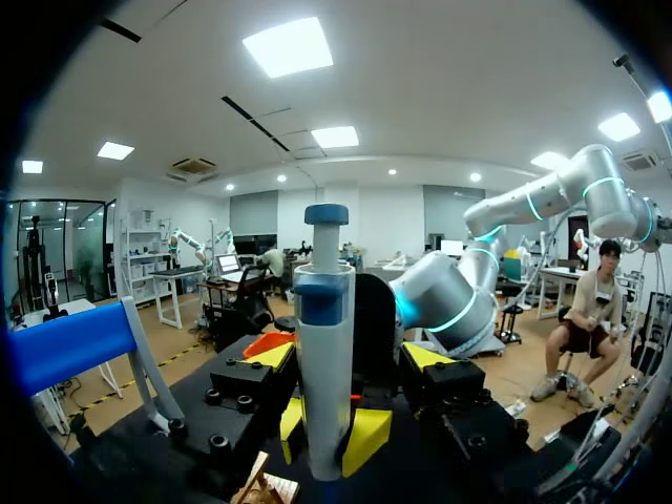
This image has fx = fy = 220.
> How far does the camera sit from the spot at pixel (461, 141)?
[A] 1.46 m
[B] 2.67 m
B
> What is the depth value of the spot at pixel (368, 247)?
[A] 11.31 m
[B] 2.40 m
[C] 5.21 m
[D] 24.57 m
C
> Please tell me the depth of the spot at pixel (426, 164) as seen from the camera.
[A] 0.85 m
[B] 3.60 m
[C] 1.75 m
[D] 7.43 m
B
> Where along the depth axis is the spot at pixel (198, 159), counting from the camera?
[A] 6.26 m
[B] 13.55 m
[C] 29.31 m
[D] 2.89 m
D
> What's the as-the-crow-flies distance from the spot at pixel (461, 141) to the spot at pixel (368, 247)?
[A] 6.64 m
[B] 3.18 m
B
> The spot at pixel (509, 275) and the spot at pixel (183, 214): which of them is farther from the lens?
[A] the spot at pixel (509, 275)
[B] the spot at pixel (183, 214)
B
> Depth of the spot at pixel (429, 201) from the viewer?
[A] 2.67 m
[B] 5.06 m
B
> Can you estimate how far the spot at pixel (198, 159) is from the spot at pixel (426, 164)?
[A] 12.64 m
[B] 7.15 m
[C] 2.29 m
[D] 4.05 m
D
